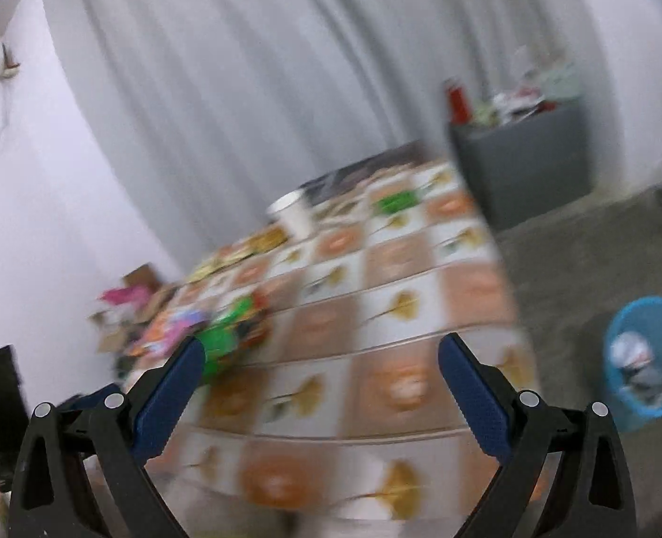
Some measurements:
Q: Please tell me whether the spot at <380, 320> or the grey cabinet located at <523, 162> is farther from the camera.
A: The grey cabinet located at <523, 162>
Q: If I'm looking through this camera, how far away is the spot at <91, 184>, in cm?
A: 109.5 cm
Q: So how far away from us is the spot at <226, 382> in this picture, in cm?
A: 34.3 cm
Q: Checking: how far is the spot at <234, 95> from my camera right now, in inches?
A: 43.8 in
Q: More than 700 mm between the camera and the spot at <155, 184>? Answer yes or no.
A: Yes
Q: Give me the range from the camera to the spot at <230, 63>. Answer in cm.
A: 102.0 cm
